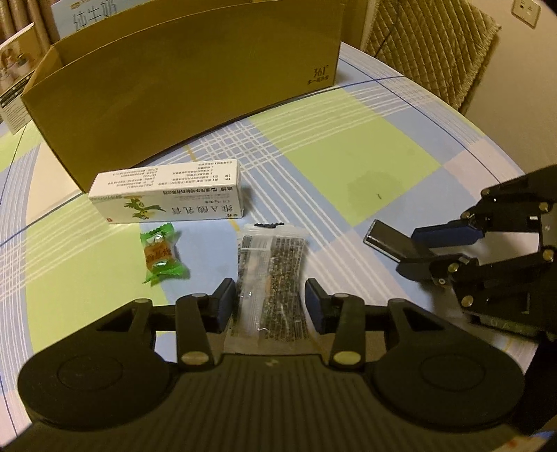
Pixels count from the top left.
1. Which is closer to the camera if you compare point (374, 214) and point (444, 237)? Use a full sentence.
In the depth comparison of point (374, 214) and point (444, 237), the closer one is point (444, 237).
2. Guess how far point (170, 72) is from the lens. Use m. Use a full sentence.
The distance between the lens and point (170, 72) is 0.181 meters.
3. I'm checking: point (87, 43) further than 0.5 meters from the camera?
nope
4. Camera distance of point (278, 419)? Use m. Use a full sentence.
From the look of it, point (278, 419) is 0.041 meters from the camera.
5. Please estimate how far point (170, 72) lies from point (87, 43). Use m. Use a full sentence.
Point (87, 43) lies at a distance from point (170, 72) of about 0.221 meters.
